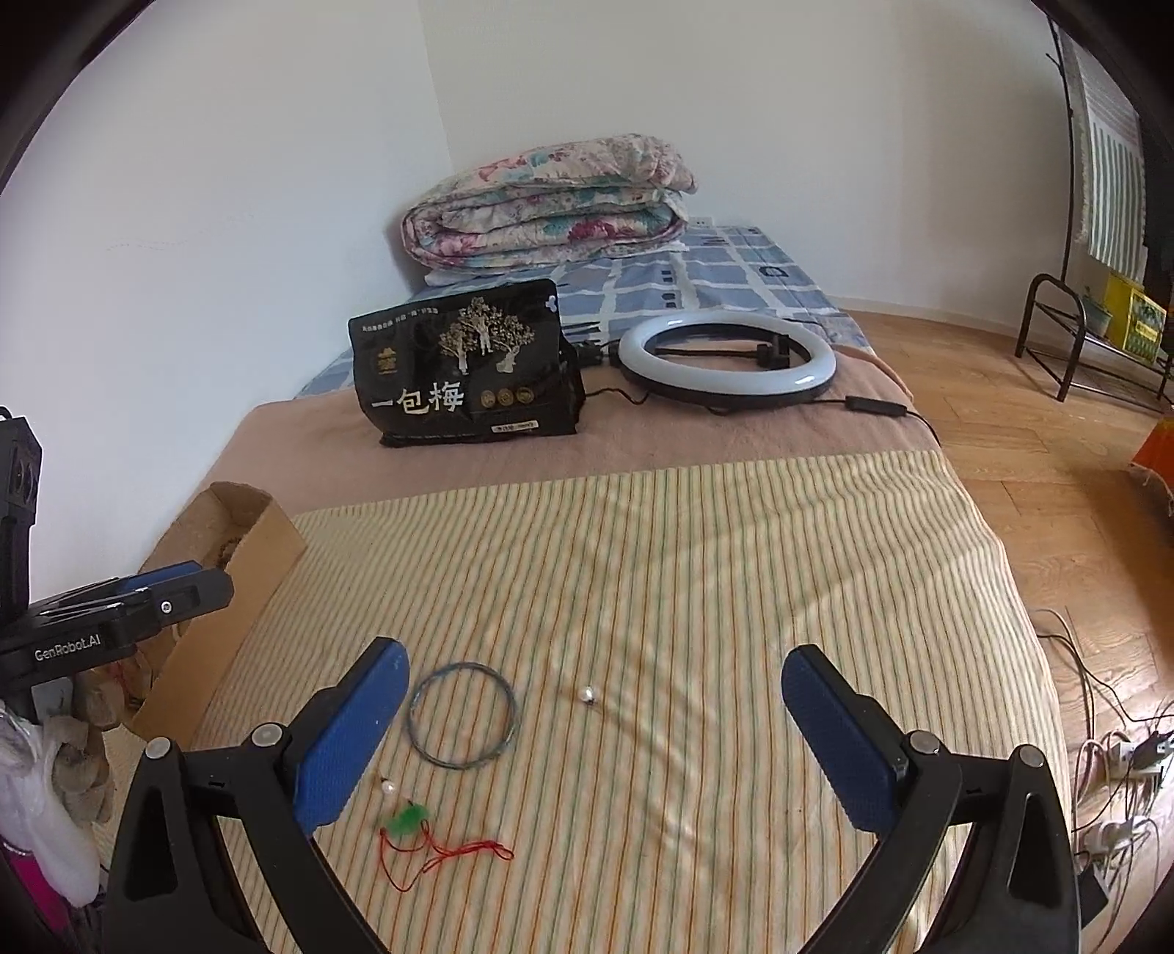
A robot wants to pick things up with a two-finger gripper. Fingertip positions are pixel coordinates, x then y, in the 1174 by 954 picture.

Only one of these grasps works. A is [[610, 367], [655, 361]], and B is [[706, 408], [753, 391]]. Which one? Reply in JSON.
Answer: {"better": "A", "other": "finger_hits_object"}

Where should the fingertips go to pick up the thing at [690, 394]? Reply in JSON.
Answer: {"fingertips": [[749, 354], [797, 357]]}

